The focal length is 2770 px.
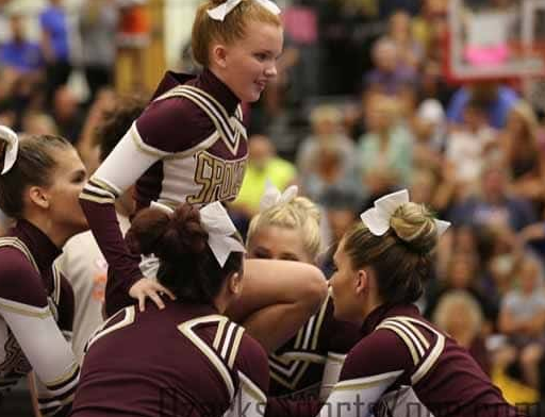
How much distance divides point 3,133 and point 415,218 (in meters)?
1.23

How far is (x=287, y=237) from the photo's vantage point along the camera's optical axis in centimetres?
817

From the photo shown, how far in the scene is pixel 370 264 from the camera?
727 centimetres

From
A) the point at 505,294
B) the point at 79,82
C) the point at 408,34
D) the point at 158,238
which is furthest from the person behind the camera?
the point at 79,82

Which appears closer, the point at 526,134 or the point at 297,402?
the point at 297,402

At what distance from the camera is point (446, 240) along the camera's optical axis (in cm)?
1584

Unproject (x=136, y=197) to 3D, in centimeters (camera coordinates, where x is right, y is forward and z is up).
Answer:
(-38, 776, 3)

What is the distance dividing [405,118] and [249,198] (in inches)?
78.9

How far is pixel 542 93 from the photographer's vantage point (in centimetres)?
2060

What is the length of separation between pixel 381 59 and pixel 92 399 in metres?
14.1

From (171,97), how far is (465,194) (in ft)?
29.9

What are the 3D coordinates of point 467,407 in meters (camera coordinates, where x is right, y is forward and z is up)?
(0.49, 6.95, -0.50)

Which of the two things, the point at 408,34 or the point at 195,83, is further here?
the point at 408,34

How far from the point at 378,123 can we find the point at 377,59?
3178mm

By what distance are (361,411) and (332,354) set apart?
1.00m

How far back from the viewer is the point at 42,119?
755 inches

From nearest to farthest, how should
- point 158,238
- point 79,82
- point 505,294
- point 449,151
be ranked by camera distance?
point 158,238 → point 505,294 → point 449,151 → point 79,82

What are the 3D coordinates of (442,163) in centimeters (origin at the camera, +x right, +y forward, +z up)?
(107, 1748, 29)

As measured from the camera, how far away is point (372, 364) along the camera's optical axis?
691cm

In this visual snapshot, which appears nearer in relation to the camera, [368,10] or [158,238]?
[158,238]

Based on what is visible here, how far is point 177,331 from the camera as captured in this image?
6.61 meters

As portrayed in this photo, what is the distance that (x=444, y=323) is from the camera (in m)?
14.0

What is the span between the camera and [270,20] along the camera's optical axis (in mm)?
7569
